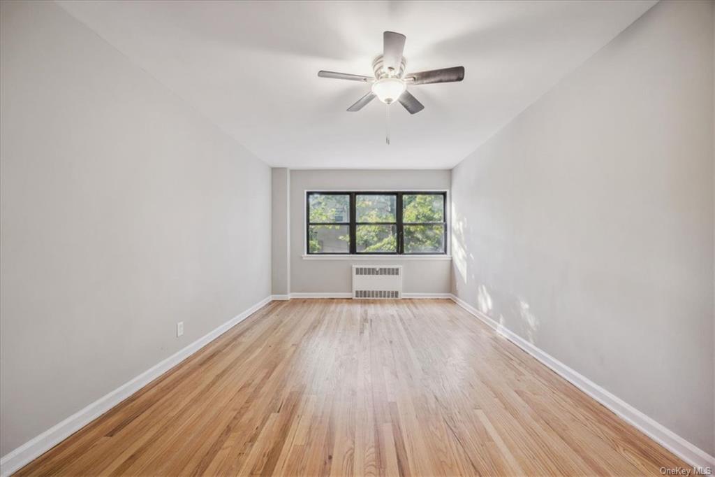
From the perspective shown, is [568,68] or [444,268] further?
[444,268]

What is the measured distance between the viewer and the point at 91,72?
6.14 ft

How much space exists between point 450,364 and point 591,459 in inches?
47.9

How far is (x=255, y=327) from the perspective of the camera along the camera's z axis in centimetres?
380

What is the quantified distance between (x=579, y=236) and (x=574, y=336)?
2.58 ft

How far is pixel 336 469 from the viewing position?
4.70ft

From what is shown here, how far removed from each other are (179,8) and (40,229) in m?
1.46

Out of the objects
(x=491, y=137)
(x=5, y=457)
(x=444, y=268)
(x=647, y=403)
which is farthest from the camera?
(x=444, y=268)

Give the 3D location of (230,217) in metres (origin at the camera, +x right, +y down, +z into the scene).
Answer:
(-1.67, -0.27, 3.82)

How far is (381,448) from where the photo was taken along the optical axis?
5.18 feet

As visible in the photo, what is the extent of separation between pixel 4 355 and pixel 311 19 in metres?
2.41

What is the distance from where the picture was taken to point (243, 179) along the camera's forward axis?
423 centimetres

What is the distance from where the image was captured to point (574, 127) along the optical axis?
7.63ft

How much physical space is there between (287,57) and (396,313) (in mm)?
3630

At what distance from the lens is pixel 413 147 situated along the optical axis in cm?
430

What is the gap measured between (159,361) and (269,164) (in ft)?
12.1

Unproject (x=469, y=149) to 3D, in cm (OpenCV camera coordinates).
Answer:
(169, -134, 439)

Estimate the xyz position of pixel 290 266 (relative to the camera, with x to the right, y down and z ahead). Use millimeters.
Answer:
(-1308, 535, 5652)

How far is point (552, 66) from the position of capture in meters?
2.28

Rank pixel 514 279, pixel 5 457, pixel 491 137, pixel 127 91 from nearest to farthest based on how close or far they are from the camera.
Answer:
1. pixel 5 457
2. pixel 127 91
3. pixel 514 279
4. pixel 491 137

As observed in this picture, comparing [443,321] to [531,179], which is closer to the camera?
[531,179]

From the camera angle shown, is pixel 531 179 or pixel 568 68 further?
pixel 531 179

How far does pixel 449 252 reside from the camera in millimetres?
5660
